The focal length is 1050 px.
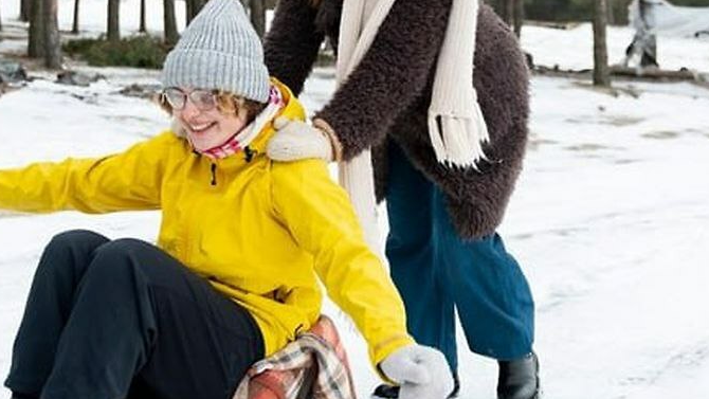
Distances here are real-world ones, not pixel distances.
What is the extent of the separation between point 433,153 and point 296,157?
68 cm

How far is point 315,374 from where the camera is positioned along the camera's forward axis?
2.34 m

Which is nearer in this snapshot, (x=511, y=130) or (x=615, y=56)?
(x=511, y=130)

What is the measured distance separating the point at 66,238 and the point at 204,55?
460mm

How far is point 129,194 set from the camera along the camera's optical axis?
95.8 inches

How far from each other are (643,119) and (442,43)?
10.7m

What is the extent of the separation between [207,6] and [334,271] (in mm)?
661

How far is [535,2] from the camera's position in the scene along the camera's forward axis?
61622 millimetres

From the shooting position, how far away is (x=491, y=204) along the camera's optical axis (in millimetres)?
2817

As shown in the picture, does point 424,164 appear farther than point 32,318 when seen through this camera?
Yes

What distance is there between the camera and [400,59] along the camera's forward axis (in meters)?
2.57

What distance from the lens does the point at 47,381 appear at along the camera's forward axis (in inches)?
78.4

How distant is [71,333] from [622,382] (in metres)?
1.86

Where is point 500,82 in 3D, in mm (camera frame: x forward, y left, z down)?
(2845, -399, -322)

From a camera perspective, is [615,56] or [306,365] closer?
[306,365]

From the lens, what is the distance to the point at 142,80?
1268cm

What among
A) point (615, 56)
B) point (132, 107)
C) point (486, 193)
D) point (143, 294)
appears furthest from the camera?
point (615, 56)

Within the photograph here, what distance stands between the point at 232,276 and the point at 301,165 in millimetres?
277

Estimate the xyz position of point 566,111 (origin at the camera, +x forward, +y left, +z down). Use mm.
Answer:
(12779, -2618, -1082)

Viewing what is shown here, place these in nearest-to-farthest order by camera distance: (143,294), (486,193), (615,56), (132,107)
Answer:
(143,294) → (486,193) → (132,107) → (615,56)

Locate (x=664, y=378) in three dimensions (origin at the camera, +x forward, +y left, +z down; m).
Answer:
(3.25, -0.97, 0.56)

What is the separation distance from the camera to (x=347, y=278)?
2.08 meters

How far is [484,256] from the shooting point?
9.64ft
